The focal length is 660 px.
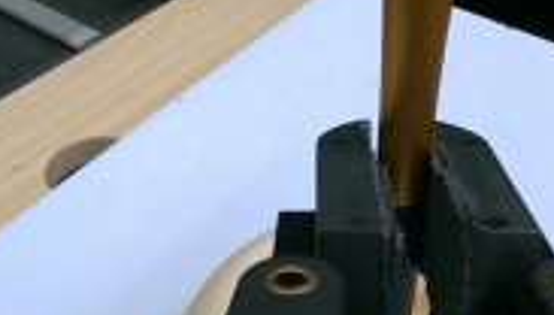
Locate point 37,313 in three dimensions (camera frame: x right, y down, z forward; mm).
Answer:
(-95, 62, 274)

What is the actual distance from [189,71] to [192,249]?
0.547 feet

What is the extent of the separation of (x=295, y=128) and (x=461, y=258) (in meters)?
0.287

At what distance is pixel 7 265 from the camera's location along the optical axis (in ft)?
0.960

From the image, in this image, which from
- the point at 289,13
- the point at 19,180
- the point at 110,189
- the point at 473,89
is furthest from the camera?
the point at 289,13

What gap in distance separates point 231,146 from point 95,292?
4.15 inches

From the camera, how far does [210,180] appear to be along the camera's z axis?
0.333 metres

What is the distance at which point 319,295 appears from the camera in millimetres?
68

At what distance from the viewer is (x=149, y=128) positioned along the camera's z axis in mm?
360

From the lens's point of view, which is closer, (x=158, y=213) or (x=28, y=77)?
(x=158, y=213)

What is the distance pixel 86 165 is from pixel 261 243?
18.8 cm

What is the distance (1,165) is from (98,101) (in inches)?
2.71

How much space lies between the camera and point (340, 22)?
445mm

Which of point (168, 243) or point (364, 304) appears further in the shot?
point (168, 243)

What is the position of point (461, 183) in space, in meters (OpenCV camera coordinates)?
(0.025, 0.003, 0.086)

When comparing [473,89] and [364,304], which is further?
[473,89]

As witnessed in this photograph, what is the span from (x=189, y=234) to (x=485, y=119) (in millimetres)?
183

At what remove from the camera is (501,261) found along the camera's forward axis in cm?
7.6

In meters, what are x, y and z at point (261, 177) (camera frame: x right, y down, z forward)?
(-0.007, 0.010, 0.335)

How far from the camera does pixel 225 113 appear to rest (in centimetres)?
37.2

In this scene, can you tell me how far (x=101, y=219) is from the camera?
1.023 ft

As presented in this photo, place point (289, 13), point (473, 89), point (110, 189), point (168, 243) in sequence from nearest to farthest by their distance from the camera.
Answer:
1. point (168, 243)
2. point (110, 189)
3. point (473, 89)
4. point (289, 13)

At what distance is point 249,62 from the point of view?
40.8 cm
